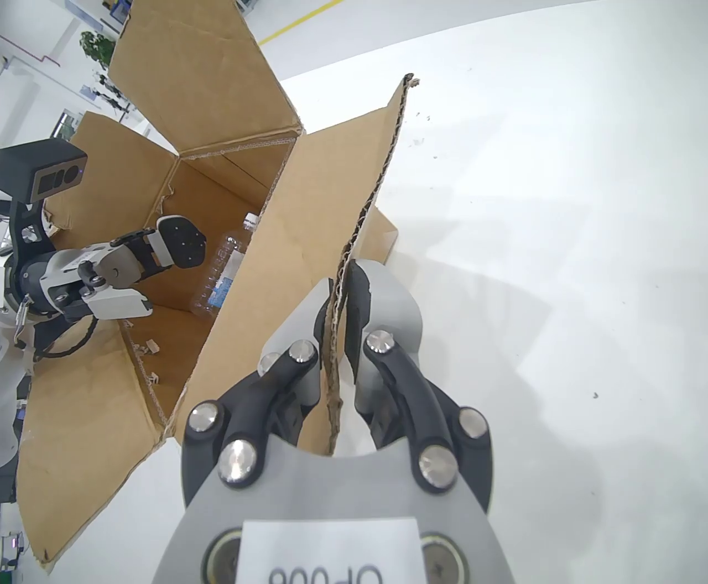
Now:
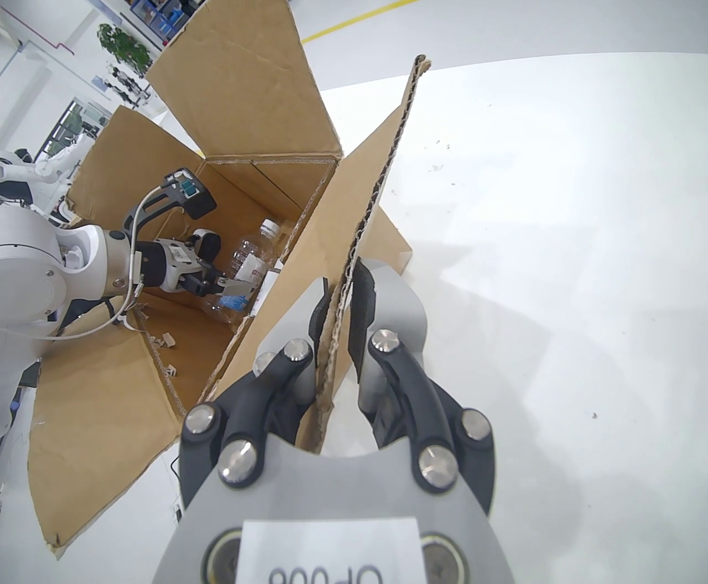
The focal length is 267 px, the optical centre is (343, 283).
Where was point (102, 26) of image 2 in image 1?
[83, 34]
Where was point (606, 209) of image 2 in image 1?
[599, 166]
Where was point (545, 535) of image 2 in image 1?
[548, 518]
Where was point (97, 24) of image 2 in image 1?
[79, 32]
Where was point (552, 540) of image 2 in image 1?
[555, 524]
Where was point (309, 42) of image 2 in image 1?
[292, 29]
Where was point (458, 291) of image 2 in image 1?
[446, 269]
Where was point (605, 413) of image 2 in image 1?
[605, 389]
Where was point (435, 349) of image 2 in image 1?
[426, 331]
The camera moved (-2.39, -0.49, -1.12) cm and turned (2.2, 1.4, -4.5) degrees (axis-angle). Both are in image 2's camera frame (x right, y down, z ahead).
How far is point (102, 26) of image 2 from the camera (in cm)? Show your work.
Match in image 1: (83, 34)
Lens distortion: too large to triangulate
Depth ≈ 403.3 cm
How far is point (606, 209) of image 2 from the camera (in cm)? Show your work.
Match in image 1: (599, 166)
Lens distortion: too large to triangulate
Depth ≈ 22.0 cm
